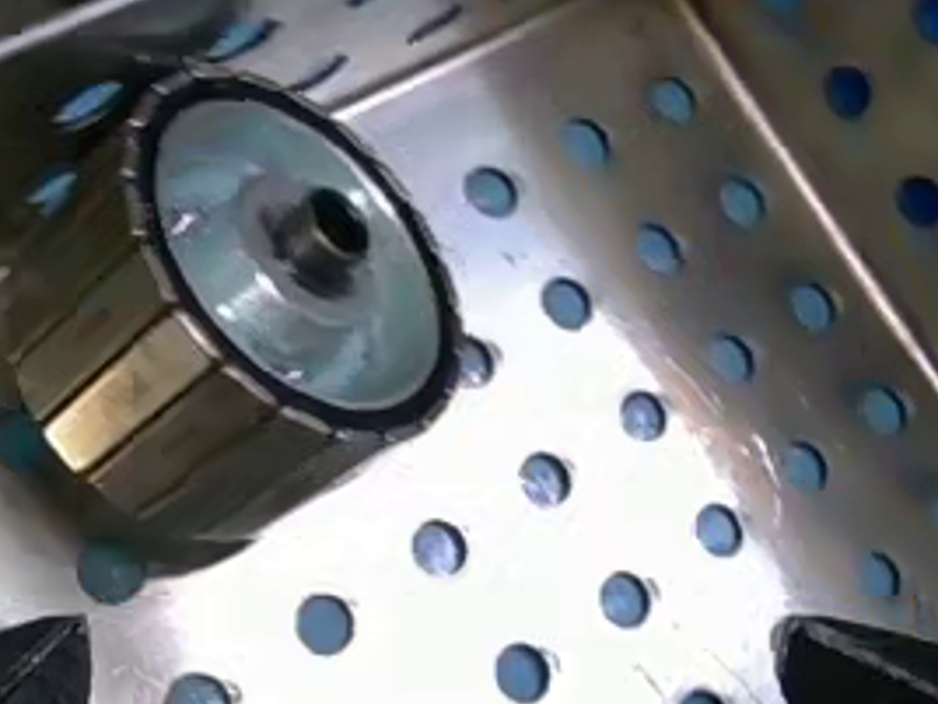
Q1. Do you know how wide the metal roller is?
A. 42 mm B. 11 mm C. 6 mm D. 21 mm
A1. A

